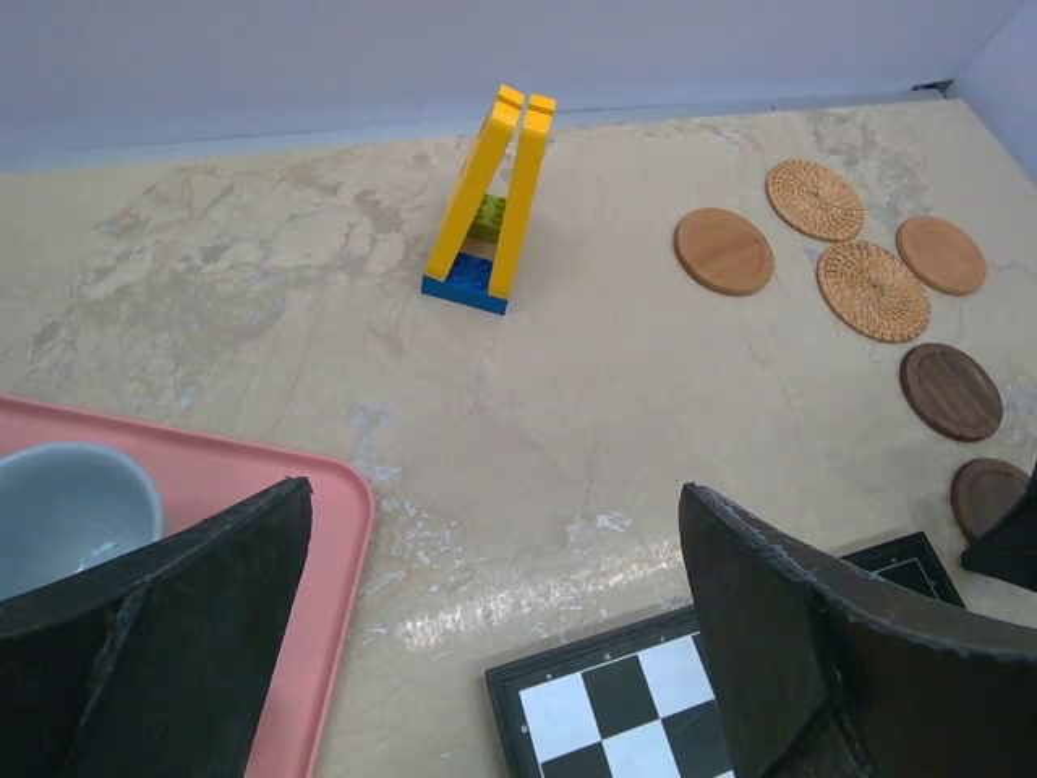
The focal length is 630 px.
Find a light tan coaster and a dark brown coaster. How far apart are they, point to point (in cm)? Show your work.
Light tan coaster: pixel (869, 287), depth ≈ 55.7 cm
Dark brown coaster: pixel (948, 389), depth ≈ 51.8 cm
Offset in the image plane ≈ 10.2 cm
Depth offset = 55.7 − 51.8 = 3.9 cm
Total distance = √(offset in the image plane² + depth offset²) = √(10.2² + 3.9²) = 10.9 cm
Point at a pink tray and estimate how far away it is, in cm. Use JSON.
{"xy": [203, 474], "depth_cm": 37.5}
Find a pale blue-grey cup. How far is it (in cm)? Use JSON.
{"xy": [81, 503], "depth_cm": 30.6}
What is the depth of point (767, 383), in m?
0.49
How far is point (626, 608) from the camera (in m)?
0.39
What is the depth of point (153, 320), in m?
0.42
